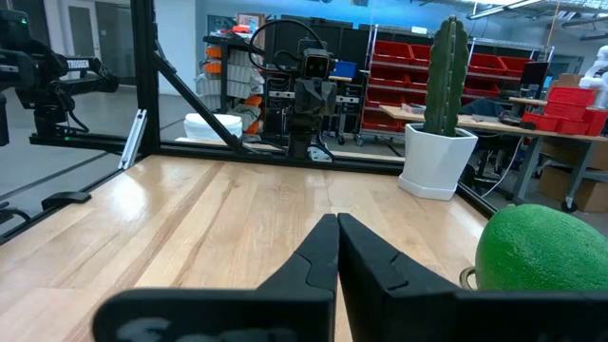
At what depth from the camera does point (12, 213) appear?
39.5 cm

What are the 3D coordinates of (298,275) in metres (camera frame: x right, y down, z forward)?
(-0.001, 0.021, 0.063)

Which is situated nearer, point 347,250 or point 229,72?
point 347,250

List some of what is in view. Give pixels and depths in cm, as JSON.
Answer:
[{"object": "green fruit", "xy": [541, 256], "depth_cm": 14.5}]

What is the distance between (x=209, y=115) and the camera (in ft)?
2.35

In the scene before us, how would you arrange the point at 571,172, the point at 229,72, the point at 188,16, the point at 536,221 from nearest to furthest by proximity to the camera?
the point at 536,221
the point at 229,72
the point at 571,172
the point at 188,16

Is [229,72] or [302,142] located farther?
[229,72]

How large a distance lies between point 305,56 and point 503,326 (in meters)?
0.60

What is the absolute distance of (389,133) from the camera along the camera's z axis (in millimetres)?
4479

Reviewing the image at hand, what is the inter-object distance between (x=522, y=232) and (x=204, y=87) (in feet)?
9.19

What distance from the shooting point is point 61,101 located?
0.70 meters

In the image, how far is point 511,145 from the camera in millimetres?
2923

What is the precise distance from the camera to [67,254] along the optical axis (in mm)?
364

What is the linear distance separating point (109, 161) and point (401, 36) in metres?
4.43

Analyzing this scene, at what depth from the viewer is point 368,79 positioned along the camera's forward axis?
424.9cm

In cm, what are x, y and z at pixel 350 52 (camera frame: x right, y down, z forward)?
(64.7, -173.0, 441.6)

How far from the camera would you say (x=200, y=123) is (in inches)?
91.94

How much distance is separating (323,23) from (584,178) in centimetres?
358.6
